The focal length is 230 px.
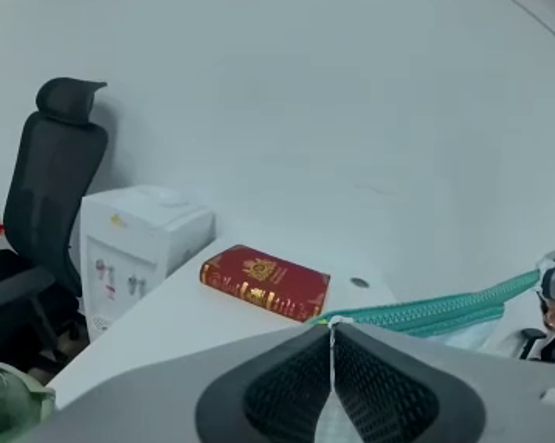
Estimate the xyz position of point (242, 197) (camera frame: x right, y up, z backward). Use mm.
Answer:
(-126, 85, -848)

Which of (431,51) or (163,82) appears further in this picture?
(163,82)

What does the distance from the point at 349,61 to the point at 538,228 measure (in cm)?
115.6

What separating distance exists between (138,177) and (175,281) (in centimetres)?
57.5

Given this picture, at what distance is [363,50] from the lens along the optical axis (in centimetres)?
66.9

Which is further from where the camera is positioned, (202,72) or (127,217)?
(202,72)

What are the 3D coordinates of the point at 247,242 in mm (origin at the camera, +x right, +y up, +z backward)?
(-112, -78, -883)

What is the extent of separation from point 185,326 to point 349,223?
2.006 feet

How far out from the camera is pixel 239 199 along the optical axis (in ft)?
2.79

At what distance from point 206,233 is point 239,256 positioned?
0.29 meters

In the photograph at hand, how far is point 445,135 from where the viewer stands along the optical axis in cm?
68.3

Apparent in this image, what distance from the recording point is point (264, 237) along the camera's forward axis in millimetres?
870

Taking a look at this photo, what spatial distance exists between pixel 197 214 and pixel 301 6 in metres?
0.83

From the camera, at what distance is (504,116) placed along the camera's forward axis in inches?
24.16

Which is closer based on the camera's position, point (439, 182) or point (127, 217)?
point (127, 217)

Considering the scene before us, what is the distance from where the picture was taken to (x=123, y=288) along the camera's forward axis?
0.65 meters

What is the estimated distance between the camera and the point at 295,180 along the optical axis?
31.75 inches

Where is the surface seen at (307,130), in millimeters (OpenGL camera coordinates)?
(96, 311, -763)

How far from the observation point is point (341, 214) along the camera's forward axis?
807mm

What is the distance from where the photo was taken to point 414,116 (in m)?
0.69

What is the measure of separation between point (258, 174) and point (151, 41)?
0.73 metres
